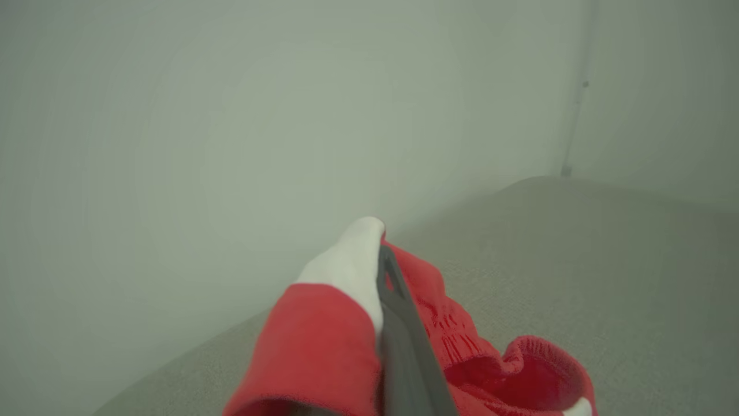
(1) So how far is the spot at [264, 190] from the spot at [292, 114]? Give it in cm. Round it.
Solution: Taking depth into account, the spot at [264, 190] and the spot at [292, 114] are 12 centimetres apart.
(2) So how far is the spot at [302, 195] from the spot at [217, 367]? Give it in cm. Round it.
Solution: Taking depth into account, the spot at [302, 195] and the spot at [217, 367] are 28 centimetres apart.
(3) So how far is the spot at [333, 185] from the spot at [242, 254]? Give it in cm. Round it.
Solution: Taking depth into account, the spot at [333, 185] and the spot at [242, 254] are 19 centimetres apart.
(4) Quick one: the spot at [264, 190] or the spot at [217, 367], which is farther out from the camera?
Solution: Measured from the camera, the farther of the spot at [217, 367] and the spot at [264, 190] is the spot at [264, 190].
(5) Is the spot at [242, 254] or the spot at [333, 185] the nearer one?
Solution: Of the spot at [333, 185] and the spot at [242, 254], the one nearer the lens is the spot at [242, 254].
